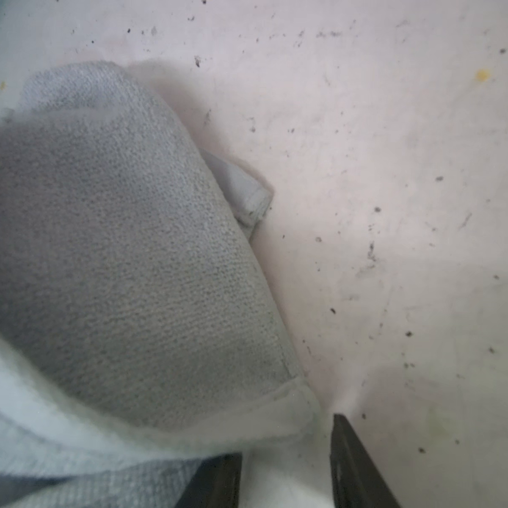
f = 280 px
Is the robot hand farther left than the grey towel seen at (x=15, y=198)?
A) No
B) Yes
Answer: A) No
Which vertical image direction gets the gripper lined up with the grey towel seen at (x=15, y=198)?
A) up
B) down
Answer: A) up
